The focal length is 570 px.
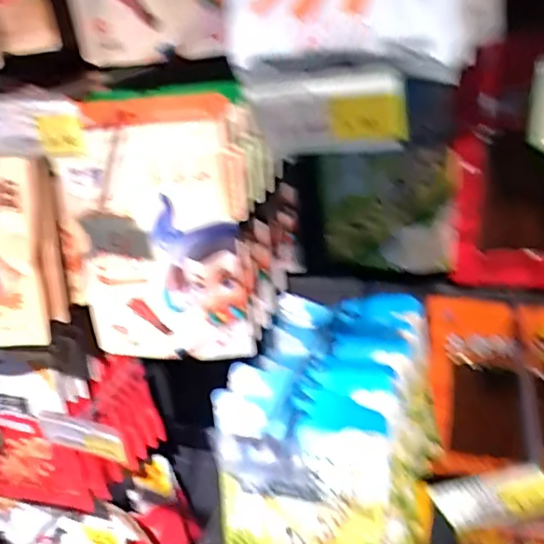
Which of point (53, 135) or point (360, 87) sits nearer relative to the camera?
point (360, 87)

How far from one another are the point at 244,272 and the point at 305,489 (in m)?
0.214

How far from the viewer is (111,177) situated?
1.664 ft

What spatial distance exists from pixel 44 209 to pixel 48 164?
0.106 meters

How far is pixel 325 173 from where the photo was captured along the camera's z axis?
620 millimetres

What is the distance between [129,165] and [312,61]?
0.217 metres

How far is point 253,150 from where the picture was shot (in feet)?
1.743

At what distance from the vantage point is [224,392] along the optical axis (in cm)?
57.0

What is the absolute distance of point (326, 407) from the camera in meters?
0.541

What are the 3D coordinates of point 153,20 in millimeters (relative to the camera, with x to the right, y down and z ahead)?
(-100, -211, 478)

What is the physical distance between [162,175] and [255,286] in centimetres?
15.9

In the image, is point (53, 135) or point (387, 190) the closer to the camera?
point (53, 135)

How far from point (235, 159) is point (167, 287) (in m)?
0.136

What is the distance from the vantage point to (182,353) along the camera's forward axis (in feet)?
1.894

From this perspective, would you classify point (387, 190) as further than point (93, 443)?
Yes

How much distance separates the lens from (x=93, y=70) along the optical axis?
0.523 m

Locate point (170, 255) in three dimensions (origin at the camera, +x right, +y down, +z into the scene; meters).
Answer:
(-0.094, -0.015, 0.529)

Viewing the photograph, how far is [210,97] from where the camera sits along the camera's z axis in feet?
1.617

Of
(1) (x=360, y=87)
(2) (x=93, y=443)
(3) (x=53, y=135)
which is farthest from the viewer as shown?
(2) (x=93, y=443)

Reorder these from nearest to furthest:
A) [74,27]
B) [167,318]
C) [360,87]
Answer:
[360,87] < [167,318] < [74,27]

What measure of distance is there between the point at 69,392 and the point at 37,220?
215mm

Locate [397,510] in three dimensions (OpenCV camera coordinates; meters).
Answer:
(0.125, 0.237, 0.567)

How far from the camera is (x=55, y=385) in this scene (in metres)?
0.687
